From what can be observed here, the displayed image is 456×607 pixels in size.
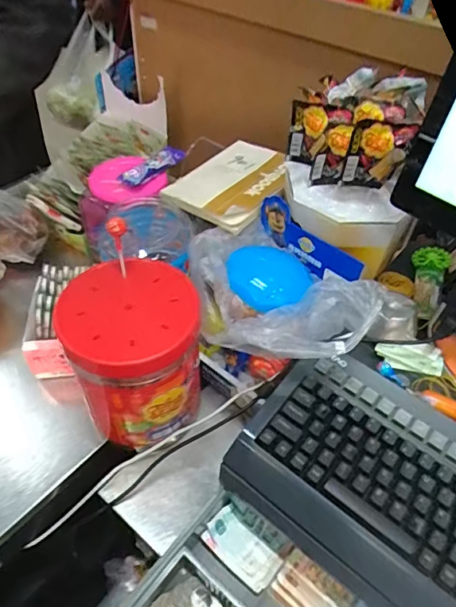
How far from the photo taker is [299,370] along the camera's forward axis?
20.32 inches

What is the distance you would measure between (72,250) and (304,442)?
57.1cm

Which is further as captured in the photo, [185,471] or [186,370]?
[185,471]

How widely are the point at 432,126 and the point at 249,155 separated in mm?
364

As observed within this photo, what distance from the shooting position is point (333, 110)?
19.98 inches

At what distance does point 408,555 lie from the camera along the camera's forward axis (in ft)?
1.342

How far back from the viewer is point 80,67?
4.145ft

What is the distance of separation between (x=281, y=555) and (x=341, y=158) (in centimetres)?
43.0

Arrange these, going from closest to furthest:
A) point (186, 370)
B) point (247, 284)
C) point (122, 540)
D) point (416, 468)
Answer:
point (416, 468), point (186, 370), point (247, 284), point (122, 540)

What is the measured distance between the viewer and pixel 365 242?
0.582m

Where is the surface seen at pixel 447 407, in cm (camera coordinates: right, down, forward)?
(23.2, 10.9, 49.4)

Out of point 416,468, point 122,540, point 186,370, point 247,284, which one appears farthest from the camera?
point 122,540

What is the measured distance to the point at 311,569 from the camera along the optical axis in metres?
0.473

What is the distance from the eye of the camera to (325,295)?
1.684ft

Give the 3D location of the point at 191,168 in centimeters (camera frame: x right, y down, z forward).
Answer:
(-5.9, -21.8, 75.4)

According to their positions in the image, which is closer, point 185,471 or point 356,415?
point 356,415

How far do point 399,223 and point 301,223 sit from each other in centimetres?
12.0

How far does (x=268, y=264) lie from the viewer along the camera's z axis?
0.598 meters

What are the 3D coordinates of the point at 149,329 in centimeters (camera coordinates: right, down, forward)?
(-8.1, 2.7, 48.2)

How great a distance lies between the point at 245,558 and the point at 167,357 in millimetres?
220

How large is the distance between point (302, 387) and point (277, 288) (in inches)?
5.46

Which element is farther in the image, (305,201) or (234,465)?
(305,201)

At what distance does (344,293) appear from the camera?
484 mm
